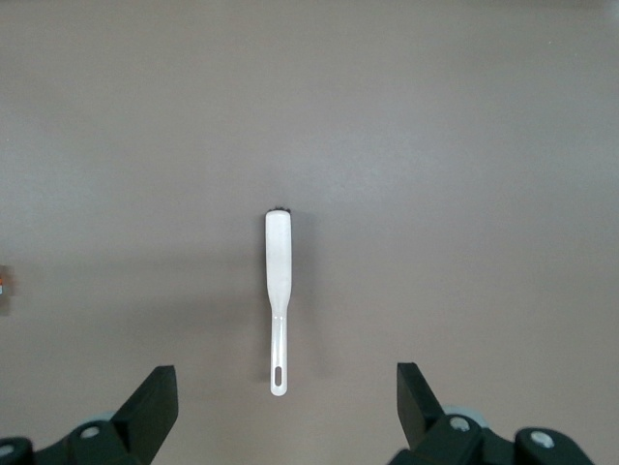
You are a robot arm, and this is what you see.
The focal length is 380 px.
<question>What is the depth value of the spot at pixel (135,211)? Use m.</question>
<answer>Depth: 0.606 metres.</answer>
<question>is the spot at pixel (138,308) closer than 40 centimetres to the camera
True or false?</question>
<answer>False.</answer>
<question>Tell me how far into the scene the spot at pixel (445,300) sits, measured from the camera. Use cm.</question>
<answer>Somewhere near 63.5 centimetres.</answer>
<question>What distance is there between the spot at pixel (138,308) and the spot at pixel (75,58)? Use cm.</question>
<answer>approx 41.0 centimetres</answer>
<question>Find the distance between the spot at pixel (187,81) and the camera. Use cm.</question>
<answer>59.0 centimetres from the camera.</answer>
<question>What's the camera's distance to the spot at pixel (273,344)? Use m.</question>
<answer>The depth is 0.570 metres.</answer>
